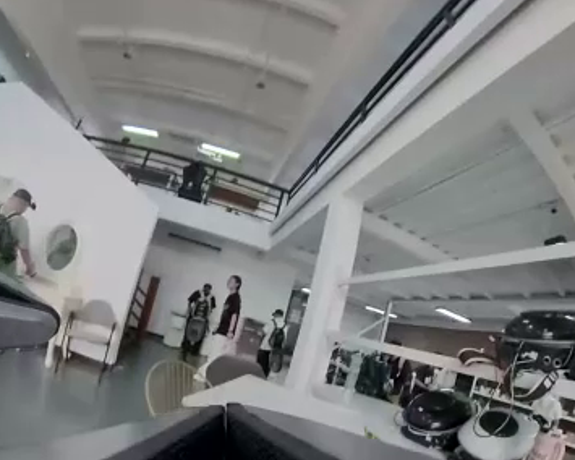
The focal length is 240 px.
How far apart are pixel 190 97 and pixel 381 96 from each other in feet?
15.34

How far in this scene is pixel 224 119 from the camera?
606.4cm

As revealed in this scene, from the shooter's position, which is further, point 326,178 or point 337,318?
point 326,178

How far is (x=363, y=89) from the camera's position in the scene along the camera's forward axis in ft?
12.50

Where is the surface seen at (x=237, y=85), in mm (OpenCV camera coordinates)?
(-942, -3180, 5055)

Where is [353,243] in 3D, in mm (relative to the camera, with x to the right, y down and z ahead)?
(572, 108, 2143)

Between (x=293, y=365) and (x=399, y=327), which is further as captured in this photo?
(x=399, y=327)

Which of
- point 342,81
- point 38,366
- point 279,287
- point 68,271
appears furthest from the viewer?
point 279,287

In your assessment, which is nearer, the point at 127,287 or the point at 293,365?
the point at 293,365

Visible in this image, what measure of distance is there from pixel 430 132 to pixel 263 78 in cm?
441.8

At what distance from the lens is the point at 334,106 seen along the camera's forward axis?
427.9 cm

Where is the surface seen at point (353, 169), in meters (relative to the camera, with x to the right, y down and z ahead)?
(0.570, -0.521, 2.158)

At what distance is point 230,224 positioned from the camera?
425.3 cm

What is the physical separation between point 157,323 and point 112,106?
6100 mm

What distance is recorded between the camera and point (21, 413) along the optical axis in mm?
670

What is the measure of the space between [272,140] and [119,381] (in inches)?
248.92

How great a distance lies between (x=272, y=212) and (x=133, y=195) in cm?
278.2

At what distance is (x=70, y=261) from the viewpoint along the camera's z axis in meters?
1.97

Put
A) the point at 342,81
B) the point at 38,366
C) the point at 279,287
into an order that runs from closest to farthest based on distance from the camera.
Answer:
the point at 38,366
the point at 342,81
the point at 279,287

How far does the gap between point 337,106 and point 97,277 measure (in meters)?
4.49

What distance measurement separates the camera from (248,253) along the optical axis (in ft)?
16.65

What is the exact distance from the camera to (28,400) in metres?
0.82

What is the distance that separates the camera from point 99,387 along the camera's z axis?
1.51 metres
